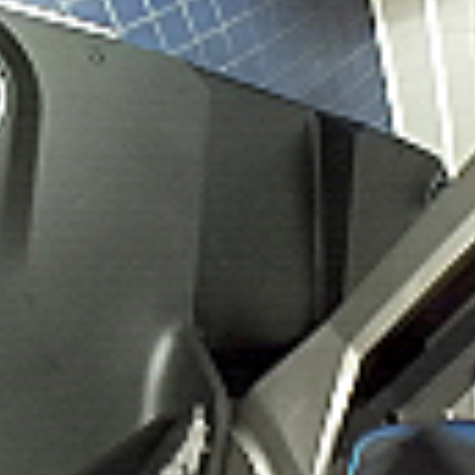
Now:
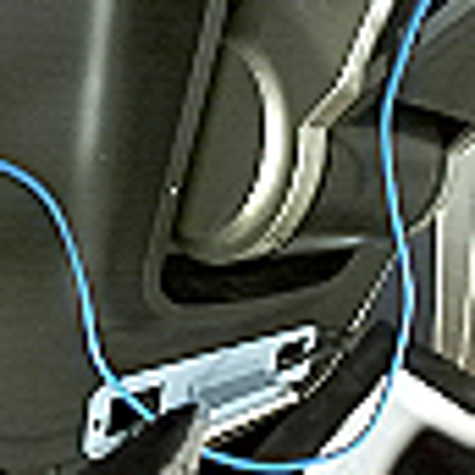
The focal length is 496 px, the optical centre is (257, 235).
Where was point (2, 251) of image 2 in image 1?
out of view
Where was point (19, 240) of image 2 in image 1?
out of view
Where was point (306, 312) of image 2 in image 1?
out of view
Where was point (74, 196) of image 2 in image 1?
out of view
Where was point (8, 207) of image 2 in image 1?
out of view
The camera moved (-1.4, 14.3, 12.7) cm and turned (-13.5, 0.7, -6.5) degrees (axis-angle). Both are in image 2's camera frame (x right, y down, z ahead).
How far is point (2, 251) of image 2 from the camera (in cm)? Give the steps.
Same point in image 1: out of view, so can't triangulate
Estimated depth ~ 23.1 cm
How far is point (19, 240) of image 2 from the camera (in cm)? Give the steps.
Same point in image 1: out of view, so can't triangulate
Estimated depth ~ 23.5 cm
